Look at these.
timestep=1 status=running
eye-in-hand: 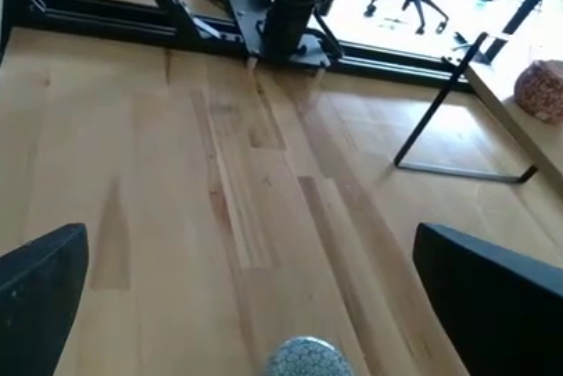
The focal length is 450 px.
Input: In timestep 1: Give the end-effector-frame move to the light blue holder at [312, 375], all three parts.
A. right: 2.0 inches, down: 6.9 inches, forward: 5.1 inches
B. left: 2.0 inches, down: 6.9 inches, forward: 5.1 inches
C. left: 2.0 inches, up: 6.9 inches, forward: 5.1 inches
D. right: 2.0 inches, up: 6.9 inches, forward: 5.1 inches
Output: A
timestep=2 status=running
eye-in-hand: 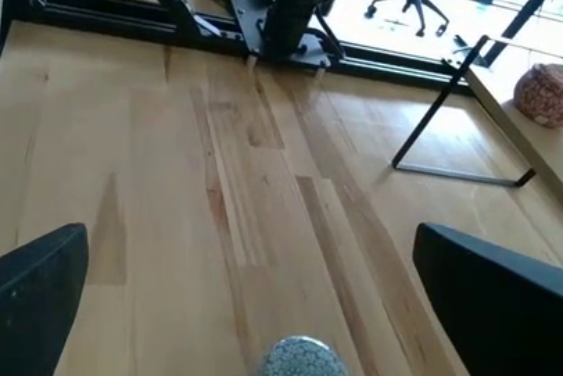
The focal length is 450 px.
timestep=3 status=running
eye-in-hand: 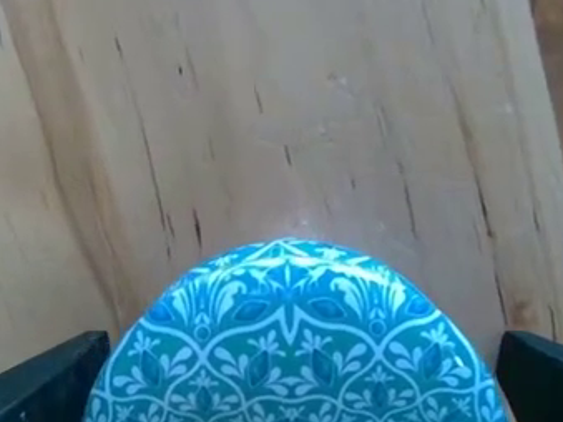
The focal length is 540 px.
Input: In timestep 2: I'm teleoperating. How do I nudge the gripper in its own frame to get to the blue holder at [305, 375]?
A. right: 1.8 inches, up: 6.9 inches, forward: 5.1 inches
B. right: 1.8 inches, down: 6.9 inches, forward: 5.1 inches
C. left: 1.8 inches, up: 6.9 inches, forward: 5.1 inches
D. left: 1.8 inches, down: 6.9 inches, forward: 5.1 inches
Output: B
